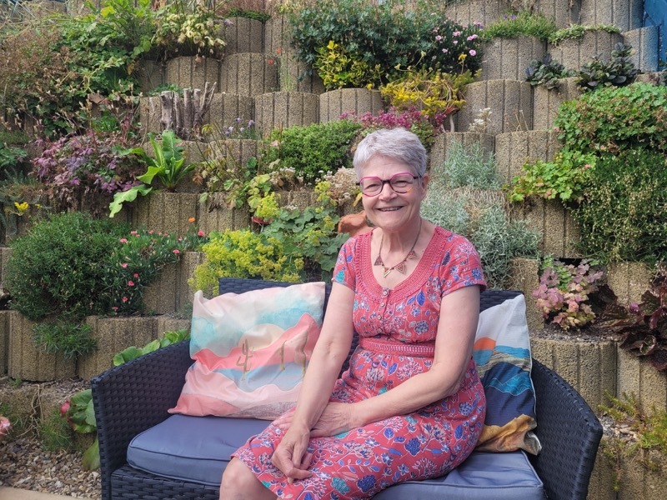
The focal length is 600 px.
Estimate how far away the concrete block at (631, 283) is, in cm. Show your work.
Endpoints: (606, 277), (651, 277)
Actual size ≈ 25.5 cm
Size in the image = 651 - 606 = 45 px
Distance = focal length * actual size / size in the image = 600 * 25.5 / 45 = 340.0 cm
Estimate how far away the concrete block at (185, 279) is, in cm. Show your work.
Endpoints: (195, 251), (178, 310)
Actual size ≈ 42.3 cm
Size in the image = sqrt((195 - 178)^2 + (310 - 251)^2) = 61 px
Distance = focal length * actual size / size in the image = 600 * 42.3 / 61 = 416.1 cm
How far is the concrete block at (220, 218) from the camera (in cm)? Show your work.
Endpoints: (198, 218), (249, 223)
Actual size ≈ 38.7 cm
Size in the image = sqrt((249 - 198)^2 + (223 - 218)^2) = 51 px
Distance = focal length * actual size / size in the image = 600 * 38.7 / 51 = 455.3 cm
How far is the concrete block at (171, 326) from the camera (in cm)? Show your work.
Endpoints: (156, 326), (190, 326)
Actual size ≈ 21.2 cm
Size in the image = 190 - 156 = 34 px
Distance = focal length * actual size / size in the image = 600 * 21.2 / 34 = 374.1 cm
